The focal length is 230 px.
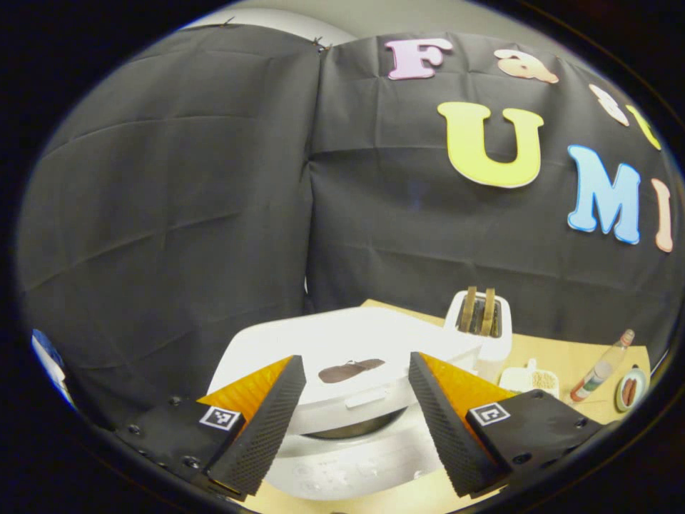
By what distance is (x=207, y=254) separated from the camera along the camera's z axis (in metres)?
0.66

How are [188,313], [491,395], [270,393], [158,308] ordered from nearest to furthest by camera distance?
[491,395] < [270,393] < [158,308] < [188,313]

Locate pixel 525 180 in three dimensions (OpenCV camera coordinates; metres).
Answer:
(0.533, -0.259, 0.476)

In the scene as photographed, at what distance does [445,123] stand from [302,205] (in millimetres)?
670

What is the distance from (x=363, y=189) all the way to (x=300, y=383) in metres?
0.78

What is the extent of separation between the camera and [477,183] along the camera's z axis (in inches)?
22.71

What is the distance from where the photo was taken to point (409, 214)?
728mm

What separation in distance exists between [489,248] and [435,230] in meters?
0.19

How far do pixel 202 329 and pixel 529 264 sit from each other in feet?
3.67

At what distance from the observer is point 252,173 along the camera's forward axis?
0.72 meters

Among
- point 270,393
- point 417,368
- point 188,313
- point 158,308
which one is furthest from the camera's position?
point 188,313

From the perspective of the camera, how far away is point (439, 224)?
2.228ft

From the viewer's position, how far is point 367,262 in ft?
2.83

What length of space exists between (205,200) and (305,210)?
0.44m

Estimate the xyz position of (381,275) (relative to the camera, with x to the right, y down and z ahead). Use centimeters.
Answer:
(14.5, 8.0, 84.3)

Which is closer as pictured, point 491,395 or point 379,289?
point 491,395

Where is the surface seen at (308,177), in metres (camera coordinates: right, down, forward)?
(-0.149, -0.392, 0.932)

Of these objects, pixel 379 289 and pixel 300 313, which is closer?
pixel 379 289

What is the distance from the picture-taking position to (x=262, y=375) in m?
0.12

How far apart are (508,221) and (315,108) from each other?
3.105 feet

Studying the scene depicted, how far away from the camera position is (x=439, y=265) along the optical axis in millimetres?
711

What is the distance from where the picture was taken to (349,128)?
77.3 cm

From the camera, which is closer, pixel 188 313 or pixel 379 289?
pixel 188 313
